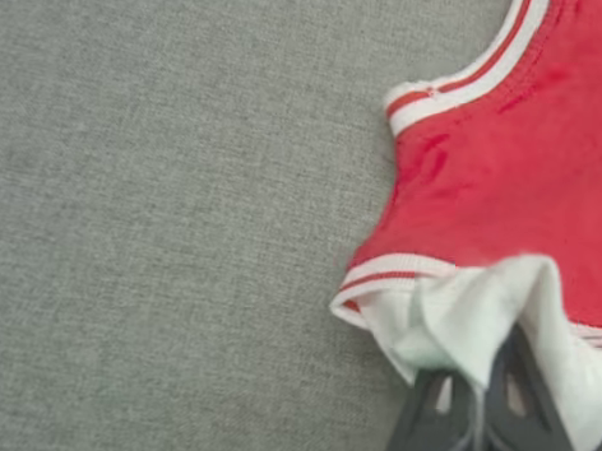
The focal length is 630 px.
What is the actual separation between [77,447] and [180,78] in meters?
0.118

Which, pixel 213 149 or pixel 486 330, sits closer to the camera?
pixel 486 330

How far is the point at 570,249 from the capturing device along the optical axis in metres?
0.178

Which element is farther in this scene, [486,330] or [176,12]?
[176,12]

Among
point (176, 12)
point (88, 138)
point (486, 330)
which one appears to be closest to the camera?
point (486, 330)

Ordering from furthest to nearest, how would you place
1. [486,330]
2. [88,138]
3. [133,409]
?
[88,138] > [133,409] > [486,330]

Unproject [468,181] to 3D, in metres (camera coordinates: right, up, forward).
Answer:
(0.054, 0.015, 0.199)

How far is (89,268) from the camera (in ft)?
0.590

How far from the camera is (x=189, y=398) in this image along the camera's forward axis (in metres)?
0.163

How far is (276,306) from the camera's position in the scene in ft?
0.578

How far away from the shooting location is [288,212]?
0.632ft

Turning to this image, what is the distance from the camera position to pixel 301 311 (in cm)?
17.6

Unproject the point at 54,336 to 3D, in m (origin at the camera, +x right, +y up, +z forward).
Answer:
(-0.060, -0.028, 0.170)

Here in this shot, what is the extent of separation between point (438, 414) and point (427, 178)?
5.04 inches

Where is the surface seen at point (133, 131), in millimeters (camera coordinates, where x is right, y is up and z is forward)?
(-48, 27, 204)

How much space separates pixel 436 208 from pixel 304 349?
61mm

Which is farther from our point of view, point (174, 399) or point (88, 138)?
point (88, 138)

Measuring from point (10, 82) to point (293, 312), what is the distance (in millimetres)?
111

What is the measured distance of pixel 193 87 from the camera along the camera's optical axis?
21.6 cm

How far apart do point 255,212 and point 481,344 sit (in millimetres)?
116

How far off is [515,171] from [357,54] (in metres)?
0.072

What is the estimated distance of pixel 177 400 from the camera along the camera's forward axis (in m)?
0.163

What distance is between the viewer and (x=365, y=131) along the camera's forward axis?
0.211m
